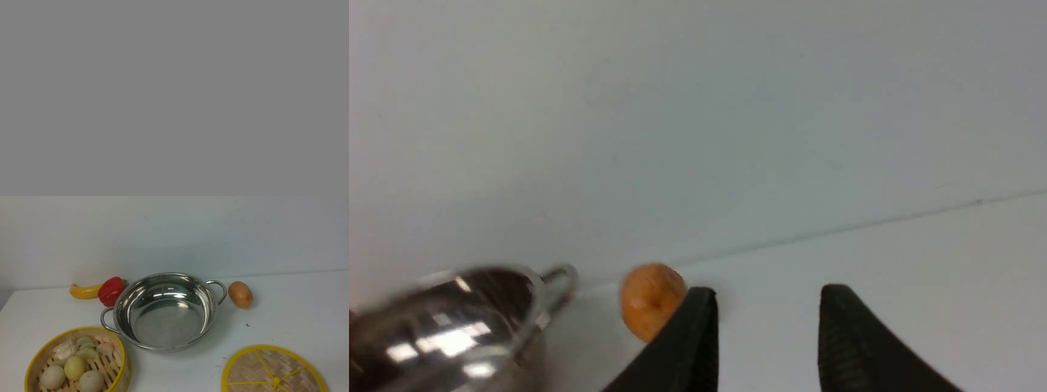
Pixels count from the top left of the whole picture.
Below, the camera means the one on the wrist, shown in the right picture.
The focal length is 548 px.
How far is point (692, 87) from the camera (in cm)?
54.1
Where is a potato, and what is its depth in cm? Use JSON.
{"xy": [651, 300], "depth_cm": 47.0}
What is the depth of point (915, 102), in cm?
54.3
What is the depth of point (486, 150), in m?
0.57
